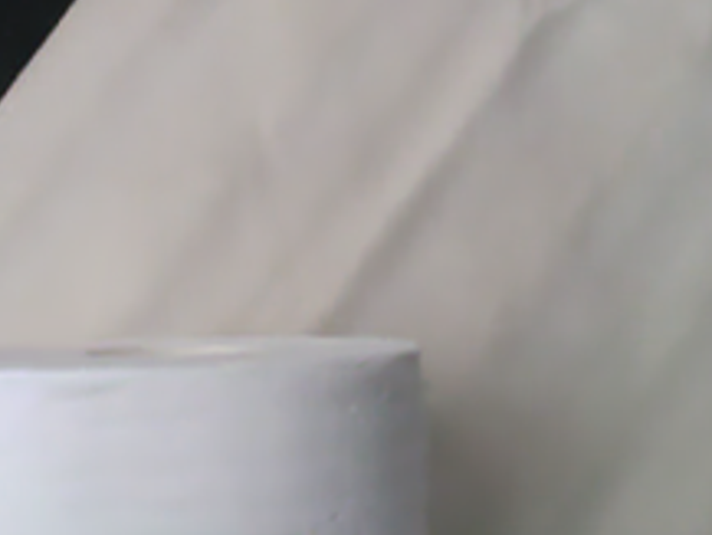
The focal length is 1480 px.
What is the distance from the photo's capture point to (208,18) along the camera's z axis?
37.9cm

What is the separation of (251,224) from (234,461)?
11.4cm

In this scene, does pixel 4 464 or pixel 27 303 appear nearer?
pixel 4 464

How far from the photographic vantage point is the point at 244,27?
38.0cm

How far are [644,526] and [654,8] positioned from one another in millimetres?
134

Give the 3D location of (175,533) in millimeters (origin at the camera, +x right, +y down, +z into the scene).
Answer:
(-33, 49, 274)

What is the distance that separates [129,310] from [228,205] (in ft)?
0.121

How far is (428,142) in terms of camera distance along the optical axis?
1.265ft

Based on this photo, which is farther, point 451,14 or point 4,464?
point 451,14

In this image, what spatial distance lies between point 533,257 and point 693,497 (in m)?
0.074

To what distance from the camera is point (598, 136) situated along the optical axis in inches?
15.37

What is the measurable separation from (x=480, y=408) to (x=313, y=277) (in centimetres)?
5.5

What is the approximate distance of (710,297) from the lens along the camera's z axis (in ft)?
1.291

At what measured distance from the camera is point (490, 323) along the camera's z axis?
1.271 feet

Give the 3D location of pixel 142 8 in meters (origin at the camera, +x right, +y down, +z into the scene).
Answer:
(-0.055, -0.067, 0.377)

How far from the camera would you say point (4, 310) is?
1.225 feet

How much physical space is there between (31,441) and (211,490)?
1.38 inches

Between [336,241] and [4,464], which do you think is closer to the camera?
[4,464]

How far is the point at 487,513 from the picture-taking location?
387 millimetres

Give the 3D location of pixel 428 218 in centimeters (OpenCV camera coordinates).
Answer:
(1.9, -1.3, 38.5)

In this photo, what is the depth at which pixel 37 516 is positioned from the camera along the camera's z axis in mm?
275
